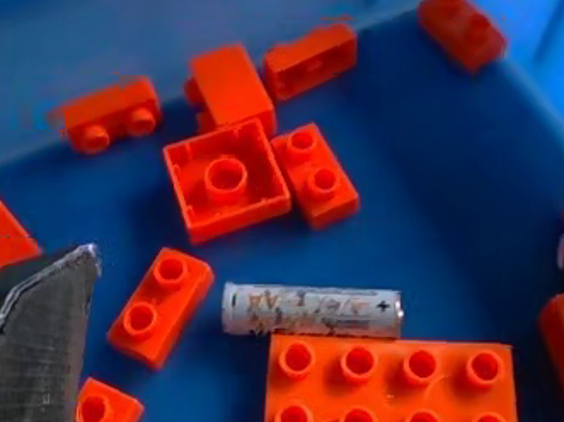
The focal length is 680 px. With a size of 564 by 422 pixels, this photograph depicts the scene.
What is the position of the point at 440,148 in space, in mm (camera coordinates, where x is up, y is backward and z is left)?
(20, -213, -50)

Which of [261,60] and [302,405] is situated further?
[261,60]

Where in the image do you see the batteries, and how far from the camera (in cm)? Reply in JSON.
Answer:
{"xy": [310, 308], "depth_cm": 17.6}

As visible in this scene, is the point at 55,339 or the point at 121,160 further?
the point at 121,160

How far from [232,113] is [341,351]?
8.2 cm

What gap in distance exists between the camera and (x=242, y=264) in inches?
7.78

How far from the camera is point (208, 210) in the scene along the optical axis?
0.20 m

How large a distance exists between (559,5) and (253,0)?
0.09 m

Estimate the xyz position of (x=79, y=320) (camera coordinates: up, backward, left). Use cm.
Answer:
(-1.5, -9.3, 2.8)

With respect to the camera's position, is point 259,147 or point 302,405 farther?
point 259,147

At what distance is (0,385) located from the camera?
0.07m

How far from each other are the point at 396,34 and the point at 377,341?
116mm

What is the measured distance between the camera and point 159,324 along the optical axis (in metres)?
0.18

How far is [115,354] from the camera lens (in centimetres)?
18.6

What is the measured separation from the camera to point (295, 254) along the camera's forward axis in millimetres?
199

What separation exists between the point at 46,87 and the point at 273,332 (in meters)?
0.11

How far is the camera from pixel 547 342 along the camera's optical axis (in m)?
0.17

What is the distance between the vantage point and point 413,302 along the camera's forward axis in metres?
0.19
